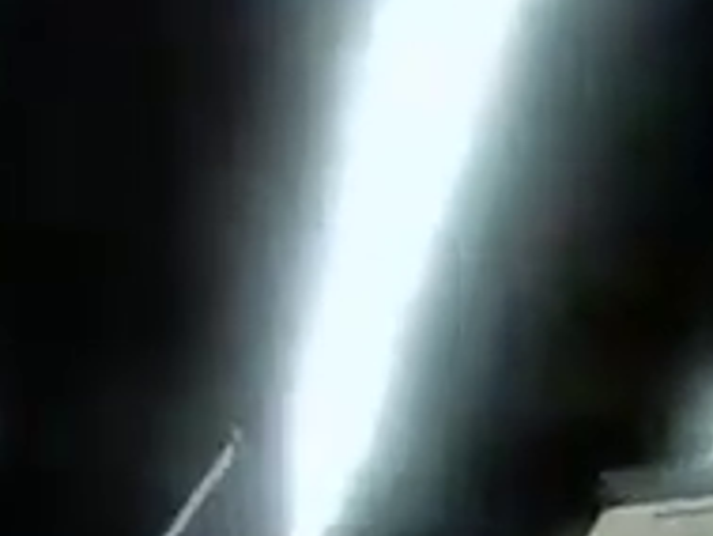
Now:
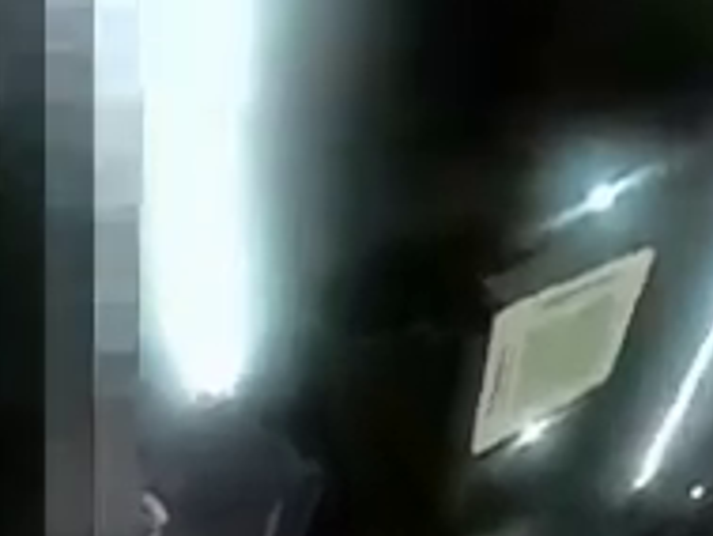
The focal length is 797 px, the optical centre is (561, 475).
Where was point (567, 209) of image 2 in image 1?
[704, 428]
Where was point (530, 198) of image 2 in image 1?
[671, 409]
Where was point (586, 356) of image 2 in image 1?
out of view
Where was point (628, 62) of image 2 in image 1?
out of view
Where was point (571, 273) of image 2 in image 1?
[689, 493]
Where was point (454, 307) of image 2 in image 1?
[566, 485]
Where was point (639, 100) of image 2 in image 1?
out of view
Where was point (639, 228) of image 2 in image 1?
out of view
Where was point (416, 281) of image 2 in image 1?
[540, 450]
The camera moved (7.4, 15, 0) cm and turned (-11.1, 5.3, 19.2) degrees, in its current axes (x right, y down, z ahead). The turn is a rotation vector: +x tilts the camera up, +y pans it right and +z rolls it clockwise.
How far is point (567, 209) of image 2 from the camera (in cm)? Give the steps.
Same point in image 1: (704, 428)
Lens distortion: too large to triangulate
Depth ~ 308.1 cm
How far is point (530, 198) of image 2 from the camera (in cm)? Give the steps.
Same point in image 1: (671, 409)
Lens distortion: too large to triangulate
Depth ~ 291.9 cm
